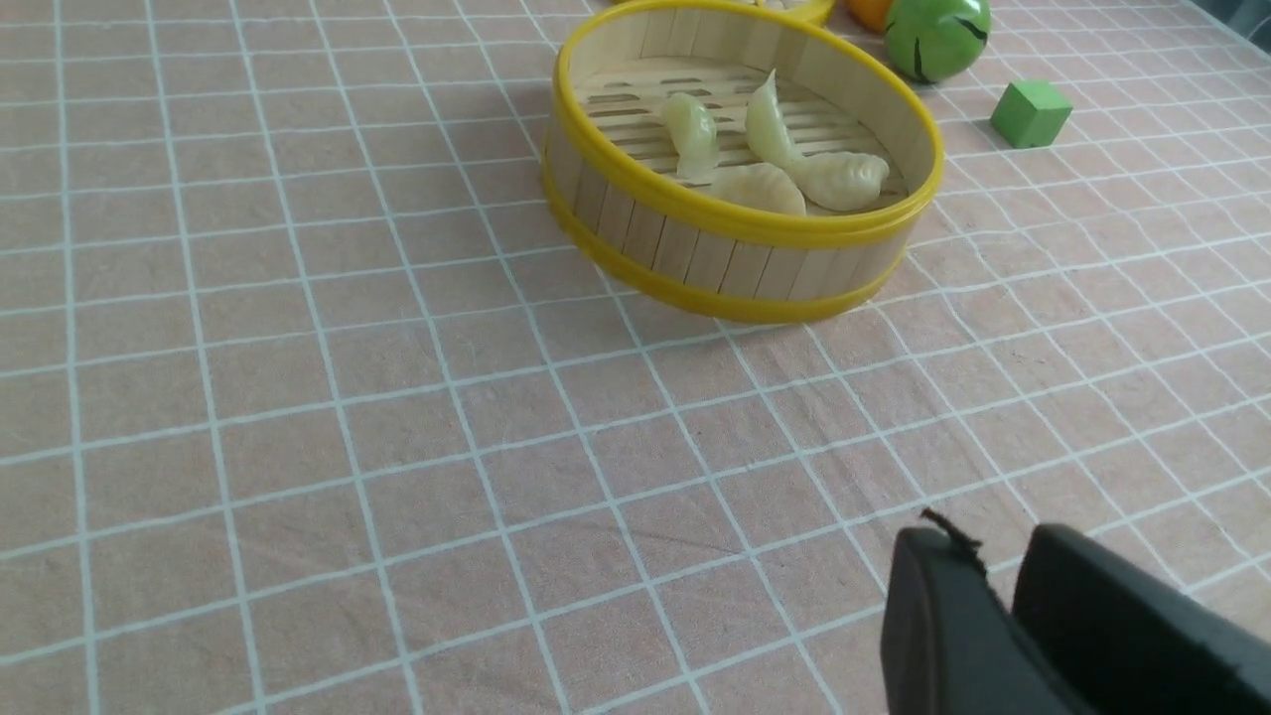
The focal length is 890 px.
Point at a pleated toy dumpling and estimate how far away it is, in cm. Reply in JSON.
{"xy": [757, 187], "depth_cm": 48.1}
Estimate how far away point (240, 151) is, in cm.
49.5
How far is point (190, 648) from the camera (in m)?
0.31
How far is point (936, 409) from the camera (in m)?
0.48
